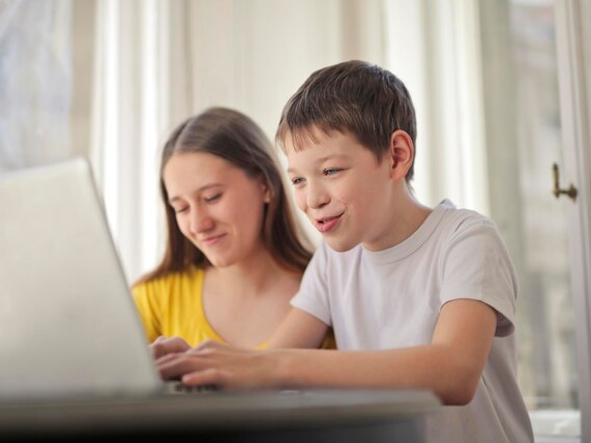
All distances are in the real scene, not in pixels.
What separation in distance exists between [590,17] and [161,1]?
42.0 inches

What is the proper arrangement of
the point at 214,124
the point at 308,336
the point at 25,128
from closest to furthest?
1. the point at 308,336
2. the point at 214,124
3. the point at 25,128

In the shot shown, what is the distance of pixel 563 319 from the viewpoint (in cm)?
172

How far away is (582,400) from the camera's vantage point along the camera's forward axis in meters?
1.46

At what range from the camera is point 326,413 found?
0.41m

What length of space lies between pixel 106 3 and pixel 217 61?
31 centimetres

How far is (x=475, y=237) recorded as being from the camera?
3.46ft

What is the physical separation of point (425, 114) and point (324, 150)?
78 centimetres

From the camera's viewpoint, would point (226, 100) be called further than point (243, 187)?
Yes

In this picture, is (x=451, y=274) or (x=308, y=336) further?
(x=308, y=336)

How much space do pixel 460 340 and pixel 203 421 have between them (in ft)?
1.88

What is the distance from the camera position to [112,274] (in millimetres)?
605

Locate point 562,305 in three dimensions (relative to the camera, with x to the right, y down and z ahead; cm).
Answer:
(58, 18, 172)

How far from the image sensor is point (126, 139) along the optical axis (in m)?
1.96

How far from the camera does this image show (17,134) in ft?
5.94

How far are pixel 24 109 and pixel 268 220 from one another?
0.68 m

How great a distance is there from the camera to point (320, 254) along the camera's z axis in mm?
1376

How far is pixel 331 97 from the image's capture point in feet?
3.80

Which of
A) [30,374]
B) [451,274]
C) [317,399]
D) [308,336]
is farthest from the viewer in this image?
[308,336]

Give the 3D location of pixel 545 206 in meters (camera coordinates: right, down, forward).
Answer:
(0.55, -0.03, 1.74)

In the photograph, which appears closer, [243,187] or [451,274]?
[451,274]

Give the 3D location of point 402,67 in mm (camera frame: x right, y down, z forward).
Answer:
(250, -361, 1871)

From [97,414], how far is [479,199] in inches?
61.1
